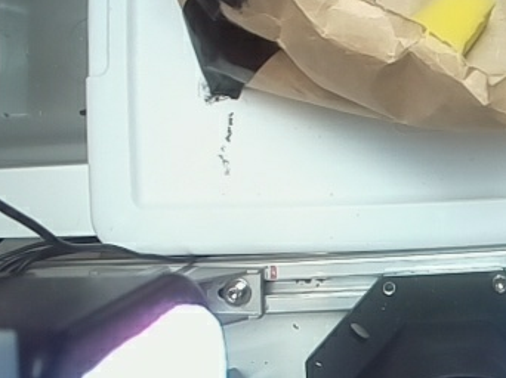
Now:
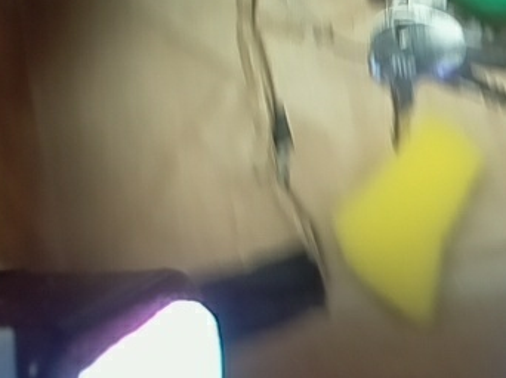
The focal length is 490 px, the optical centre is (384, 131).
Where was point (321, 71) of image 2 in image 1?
out of view
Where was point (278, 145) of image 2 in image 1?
out of view
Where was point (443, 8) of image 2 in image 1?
out of view
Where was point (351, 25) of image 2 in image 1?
out of view
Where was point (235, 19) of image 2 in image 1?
out of view
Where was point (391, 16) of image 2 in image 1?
out of view
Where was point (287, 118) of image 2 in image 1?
out of view
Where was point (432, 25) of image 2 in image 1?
out of view
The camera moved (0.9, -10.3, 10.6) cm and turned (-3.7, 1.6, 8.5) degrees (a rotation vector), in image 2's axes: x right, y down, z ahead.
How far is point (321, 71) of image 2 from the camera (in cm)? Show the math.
Same point in image 1: out of view, so can't triangulate
Estimated depth ≈ 18.1 cm
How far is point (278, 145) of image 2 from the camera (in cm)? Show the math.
Same point in image 1: out of view, so can't triangulate
Estimated depth ≈ 18.0 cm
